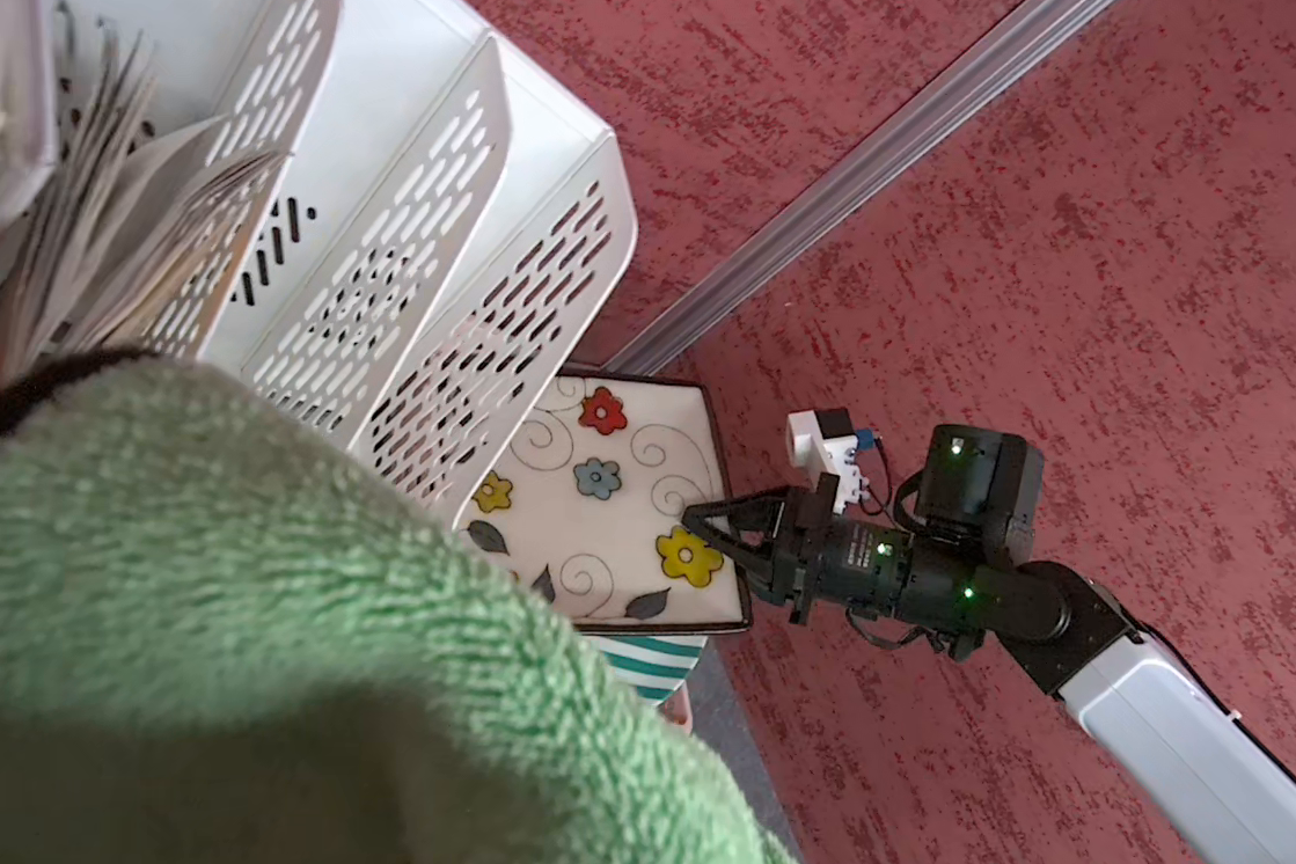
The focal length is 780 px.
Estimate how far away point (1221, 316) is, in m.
0.603
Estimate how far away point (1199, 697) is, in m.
0.409
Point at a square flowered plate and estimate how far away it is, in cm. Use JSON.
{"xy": [613, 458], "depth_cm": 57.9}
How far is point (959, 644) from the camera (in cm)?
50.5
